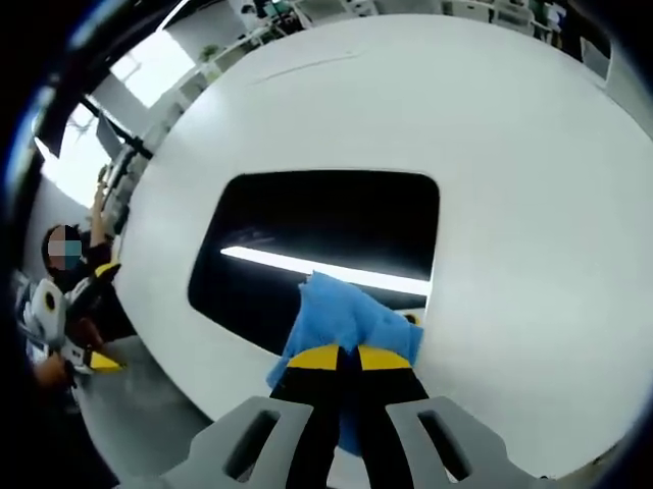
**How far do you reckon the surface at (431, 386) is from the surface at (199, 133) (metres)? A rough figure will do.**
0.57 m

**How much distance separates the camera from the surface at (476, 231) (metres)? A rough figure will do.**
0.13 m

**Quick one: depth of the surface at (199, 133) (metres)? A rough figure will do.**
0.36 m

**What's the z-distance of the surface at (443, 347) from the camera (metres)? A rough figure will do.**
0.12 m

